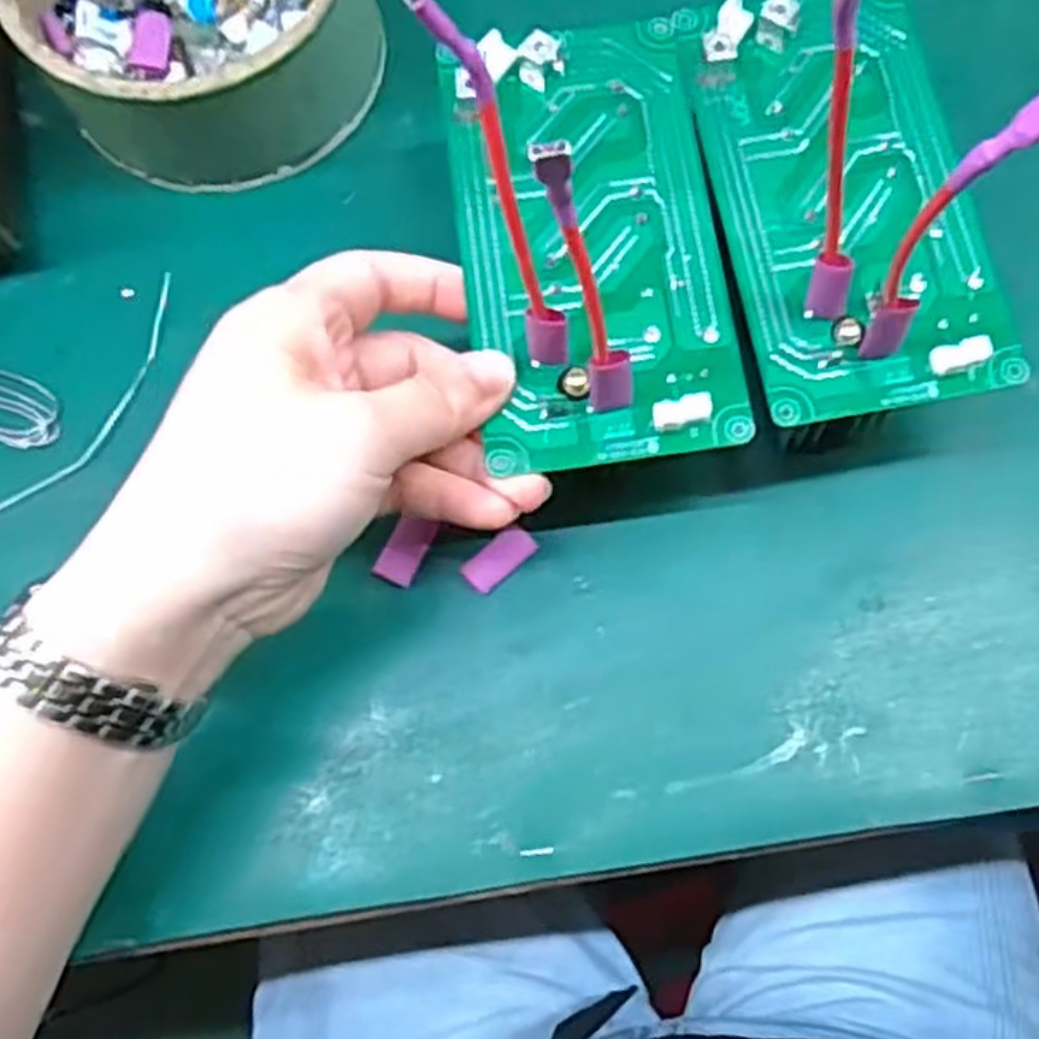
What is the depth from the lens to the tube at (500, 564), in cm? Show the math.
Edge pixels: (468, 584), (528, 531)
Real size across the view ~ 2.7 cm
Size in the image = sqrt((528 - 468)**2 + (584 - 531)**2) = 80 px
Focal length ~ 980 px
Distance = focal length * real size / size in the image = 980 * 2.7 / 80 = 33.1 cm
